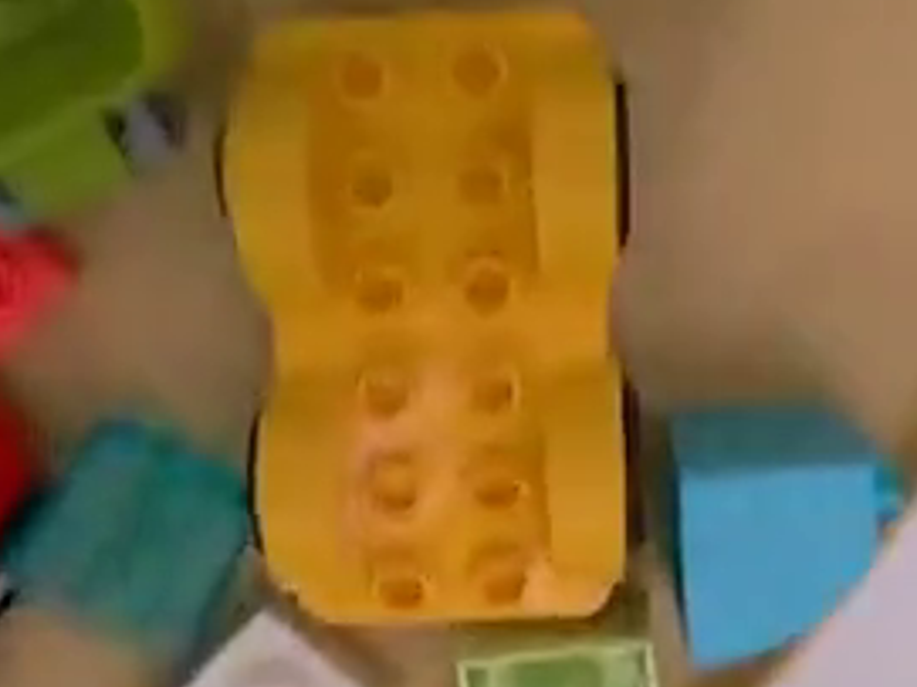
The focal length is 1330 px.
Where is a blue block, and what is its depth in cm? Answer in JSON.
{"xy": [786, 495], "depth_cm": 20.2}
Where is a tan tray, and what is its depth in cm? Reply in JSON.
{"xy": [905, 113], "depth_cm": 21.8}
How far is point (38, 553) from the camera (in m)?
0.226
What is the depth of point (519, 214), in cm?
20.0
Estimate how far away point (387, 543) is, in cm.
21.0
